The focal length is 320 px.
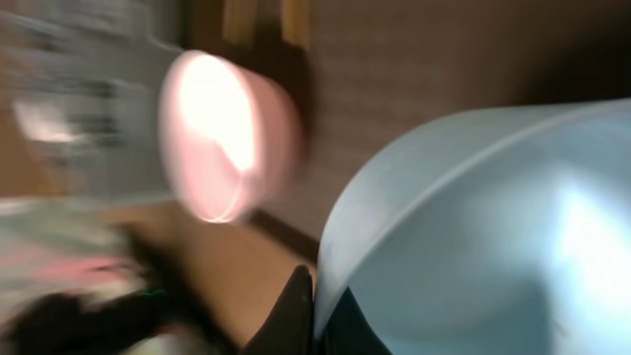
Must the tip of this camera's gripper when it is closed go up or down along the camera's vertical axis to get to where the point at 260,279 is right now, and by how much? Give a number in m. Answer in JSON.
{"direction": "down", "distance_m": 0.059}

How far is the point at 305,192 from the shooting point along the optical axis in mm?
228

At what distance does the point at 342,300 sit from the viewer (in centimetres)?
7.3

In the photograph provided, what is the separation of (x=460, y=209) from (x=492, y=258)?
0.03 meters

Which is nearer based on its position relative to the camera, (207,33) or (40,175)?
(207,33)

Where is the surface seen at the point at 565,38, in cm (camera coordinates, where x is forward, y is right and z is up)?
(12.0, 9.6, 5.2)

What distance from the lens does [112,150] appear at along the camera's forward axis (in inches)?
11.85

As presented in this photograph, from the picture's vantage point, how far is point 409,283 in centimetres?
12.2

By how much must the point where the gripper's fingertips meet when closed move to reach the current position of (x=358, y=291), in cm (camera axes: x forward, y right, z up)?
(2.1, 1.7, -0.7)

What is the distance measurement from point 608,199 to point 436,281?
0.210 ft

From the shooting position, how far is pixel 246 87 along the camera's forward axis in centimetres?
20.2

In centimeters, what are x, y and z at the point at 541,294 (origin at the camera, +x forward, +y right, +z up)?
(12.4, 9.0, -4.6)

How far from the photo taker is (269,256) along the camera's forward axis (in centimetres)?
27.3

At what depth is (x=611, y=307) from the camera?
4.39 inches

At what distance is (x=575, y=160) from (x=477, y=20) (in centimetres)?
7.2

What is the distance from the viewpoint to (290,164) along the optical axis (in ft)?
0.77

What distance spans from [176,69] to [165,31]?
0.09 m

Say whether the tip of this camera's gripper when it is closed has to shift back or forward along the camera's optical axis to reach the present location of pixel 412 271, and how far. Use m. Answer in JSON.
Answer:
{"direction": "forward", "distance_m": 0.026}

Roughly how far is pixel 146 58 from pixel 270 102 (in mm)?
157

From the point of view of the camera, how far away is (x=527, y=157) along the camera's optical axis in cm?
11.2

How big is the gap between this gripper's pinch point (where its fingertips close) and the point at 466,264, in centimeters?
6.7

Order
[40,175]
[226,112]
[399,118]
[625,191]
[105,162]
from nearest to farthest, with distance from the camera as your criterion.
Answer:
[625,191] → [399,118] → [226,112] → [105,162] → [40,175]

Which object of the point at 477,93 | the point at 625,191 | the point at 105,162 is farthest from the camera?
the point at 105,162

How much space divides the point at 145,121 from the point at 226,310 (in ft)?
0.69

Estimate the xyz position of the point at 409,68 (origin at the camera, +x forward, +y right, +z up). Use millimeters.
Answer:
(163, 50, 55)

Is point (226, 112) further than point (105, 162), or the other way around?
point (105, 162)

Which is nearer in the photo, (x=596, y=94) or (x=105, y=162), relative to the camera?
(x=596, y=94)
